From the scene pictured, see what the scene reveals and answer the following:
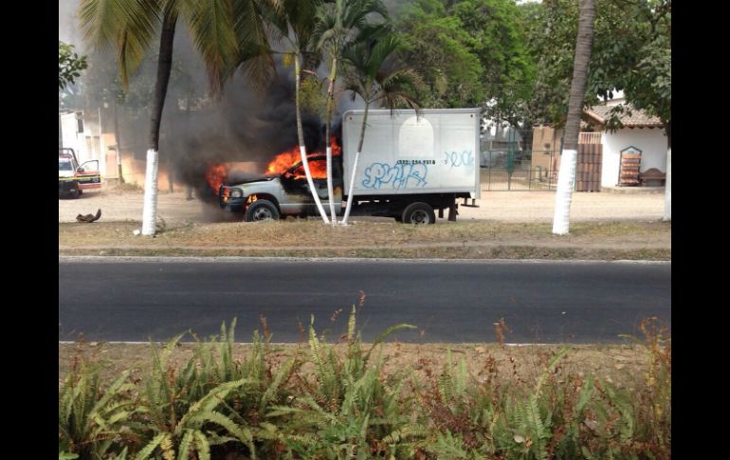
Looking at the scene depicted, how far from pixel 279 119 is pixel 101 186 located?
50.7ft

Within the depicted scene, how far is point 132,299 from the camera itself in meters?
9.28

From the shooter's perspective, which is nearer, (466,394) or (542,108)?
(466,394)

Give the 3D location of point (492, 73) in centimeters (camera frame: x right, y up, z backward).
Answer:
(613, 752, -3444)

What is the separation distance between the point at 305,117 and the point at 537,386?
17.6 m

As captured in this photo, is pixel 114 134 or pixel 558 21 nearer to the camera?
pixel 558 21

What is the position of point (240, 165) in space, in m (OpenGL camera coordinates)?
(-3.78, 1.96, -21.73)

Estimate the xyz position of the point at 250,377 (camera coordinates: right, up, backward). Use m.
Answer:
(-0.71, -0.92, -4.46)

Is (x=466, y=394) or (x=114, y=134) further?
(x=114, y=134)

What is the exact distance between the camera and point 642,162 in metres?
33.2

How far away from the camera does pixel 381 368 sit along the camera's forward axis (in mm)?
4852

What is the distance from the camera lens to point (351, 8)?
14898 mm

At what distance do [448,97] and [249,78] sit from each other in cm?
1600

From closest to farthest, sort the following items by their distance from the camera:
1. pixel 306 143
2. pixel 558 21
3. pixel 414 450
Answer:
pixel 414 450 → pixel 558 21 → pixel 306 143

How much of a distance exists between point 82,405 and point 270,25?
46.3ft

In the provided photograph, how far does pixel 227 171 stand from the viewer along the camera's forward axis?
71.6ft

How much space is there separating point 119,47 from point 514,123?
4147 centimetres

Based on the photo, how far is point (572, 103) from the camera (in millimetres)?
14633

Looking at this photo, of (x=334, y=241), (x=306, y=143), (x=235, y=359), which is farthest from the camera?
(x=306, y=143)

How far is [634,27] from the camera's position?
16422mm

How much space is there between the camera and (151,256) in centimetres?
1334

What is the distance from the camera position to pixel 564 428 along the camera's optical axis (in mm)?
3926

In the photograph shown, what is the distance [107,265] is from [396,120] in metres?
8.34
